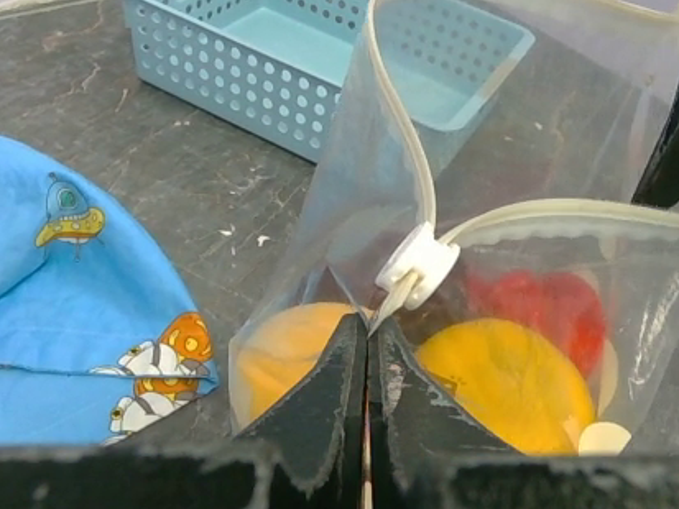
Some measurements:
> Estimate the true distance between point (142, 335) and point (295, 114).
About 20.4 centimetres.
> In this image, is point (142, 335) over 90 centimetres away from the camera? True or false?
False.
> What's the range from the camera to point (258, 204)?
About 47.2 centimetres.
